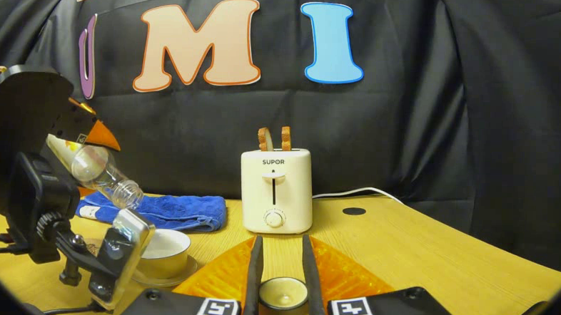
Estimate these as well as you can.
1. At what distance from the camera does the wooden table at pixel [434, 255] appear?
246 mm
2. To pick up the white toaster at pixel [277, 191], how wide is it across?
126 mm
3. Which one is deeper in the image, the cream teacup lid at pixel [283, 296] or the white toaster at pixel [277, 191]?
The white toaster
